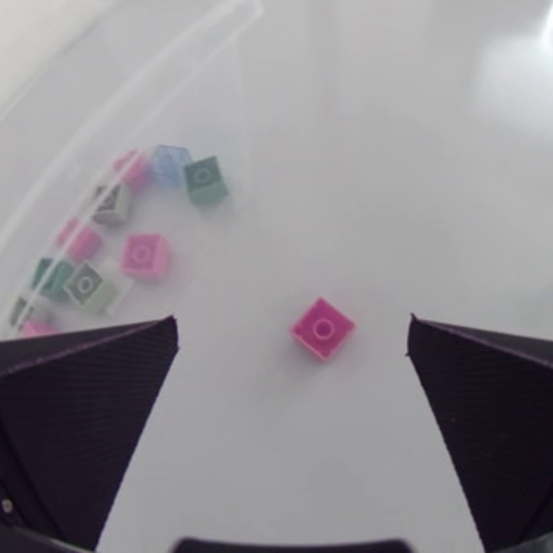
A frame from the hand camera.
The breadth of the glossy square pink brick at (324, 327) is about 31 mm.
The depth of the glossy square pink brick at (324, 327) is 240 mm.
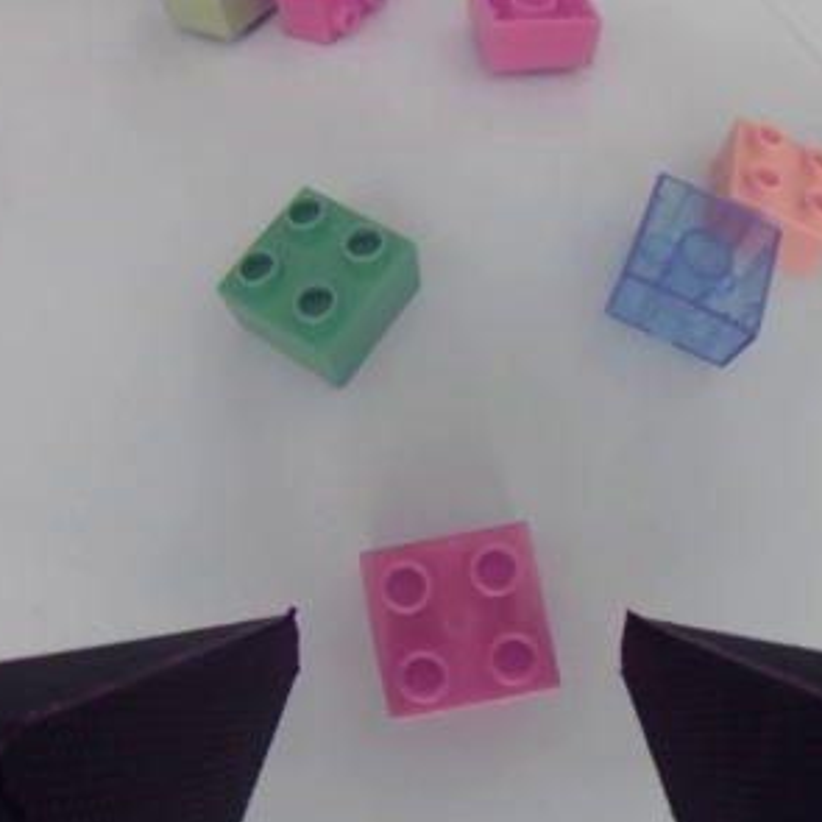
The depth of the glossy square pink brick at (452, 592) is 114 mm.
